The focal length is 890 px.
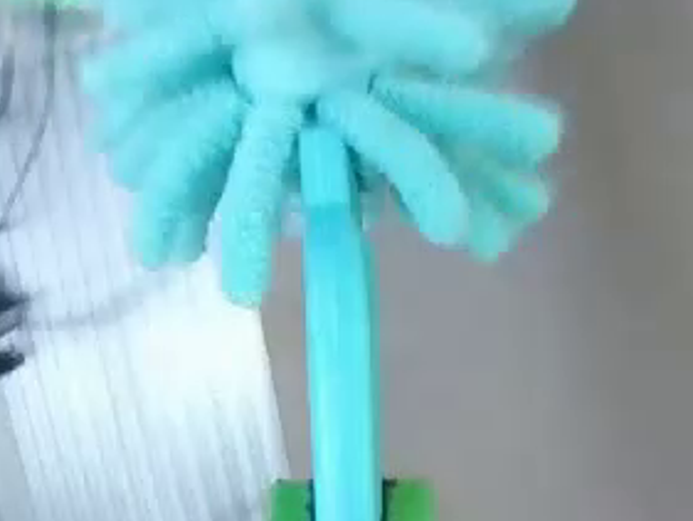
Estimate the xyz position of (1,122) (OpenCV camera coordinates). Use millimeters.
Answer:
(-359, -147, 878)

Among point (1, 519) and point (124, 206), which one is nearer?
point (124, 206)

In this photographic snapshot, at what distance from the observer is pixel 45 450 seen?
3.024ft

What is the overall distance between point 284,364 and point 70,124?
0.376 metres

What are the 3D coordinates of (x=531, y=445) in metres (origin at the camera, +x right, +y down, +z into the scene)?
(0.125, 0.124, 0.583)

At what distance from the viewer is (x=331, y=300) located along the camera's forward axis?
118 mm

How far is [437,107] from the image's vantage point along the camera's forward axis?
115 millimetres

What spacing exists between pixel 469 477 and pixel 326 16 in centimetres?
52.9

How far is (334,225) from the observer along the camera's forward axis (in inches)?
4.61

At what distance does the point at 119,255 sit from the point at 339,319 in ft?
2.511

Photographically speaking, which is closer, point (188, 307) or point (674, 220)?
point (674, 220)

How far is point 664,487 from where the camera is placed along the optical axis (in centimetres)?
55.2

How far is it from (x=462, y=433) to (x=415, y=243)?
0.439 feet

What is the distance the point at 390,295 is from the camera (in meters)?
0.604

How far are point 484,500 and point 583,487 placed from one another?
2.78 inches

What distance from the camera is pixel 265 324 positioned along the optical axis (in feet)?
2.094

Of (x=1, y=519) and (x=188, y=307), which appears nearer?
(x=188, y=307)

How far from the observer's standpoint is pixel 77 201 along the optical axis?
86.1 centimetres

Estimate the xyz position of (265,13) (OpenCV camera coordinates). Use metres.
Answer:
(-0.010, -0.031, 0.111)

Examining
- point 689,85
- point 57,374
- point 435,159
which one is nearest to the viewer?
point 435,159

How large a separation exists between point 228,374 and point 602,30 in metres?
0.472

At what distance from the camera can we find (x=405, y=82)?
0.115 meters

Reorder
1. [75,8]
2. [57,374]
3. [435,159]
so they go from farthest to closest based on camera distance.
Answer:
[57,374] → [75,8] → [435,159]
